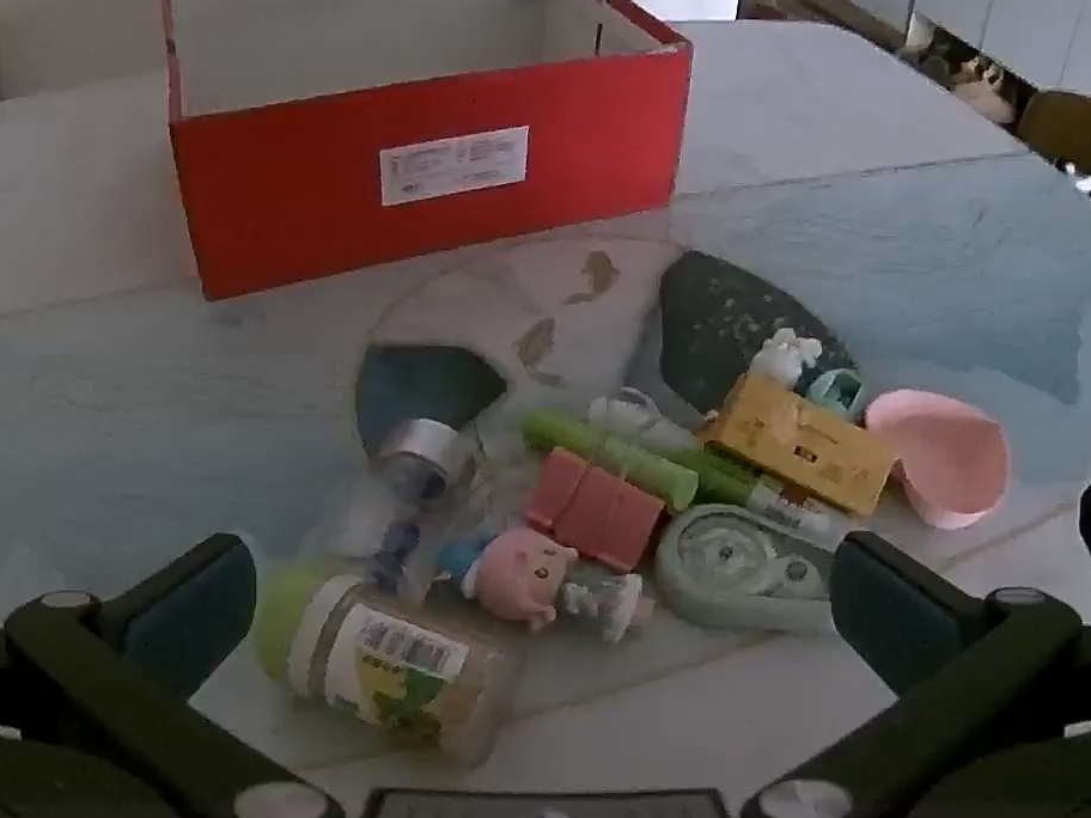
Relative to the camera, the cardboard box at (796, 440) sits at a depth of 13.0 in.
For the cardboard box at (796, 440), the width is 1.2 in.
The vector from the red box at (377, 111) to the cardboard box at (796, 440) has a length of 9.4 in.
